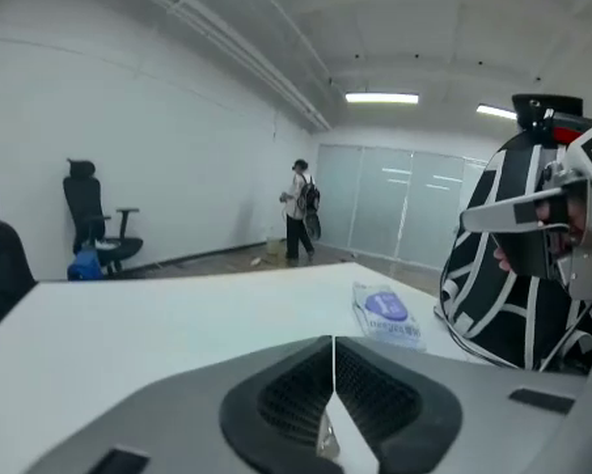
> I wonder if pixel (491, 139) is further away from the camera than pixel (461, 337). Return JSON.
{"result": true}
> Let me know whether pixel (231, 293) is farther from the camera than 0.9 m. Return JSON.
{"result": false}
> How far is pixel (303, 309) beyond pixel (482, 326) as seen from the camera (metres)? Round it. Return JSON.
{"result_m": 0.16}
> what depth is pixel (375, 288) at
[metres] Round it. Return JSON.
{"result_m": 0.44}
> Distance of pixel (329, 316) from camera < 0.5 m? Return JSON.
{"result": true}
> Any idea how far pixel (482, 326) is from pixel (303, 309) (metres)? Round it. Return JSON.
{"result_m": 0.33}
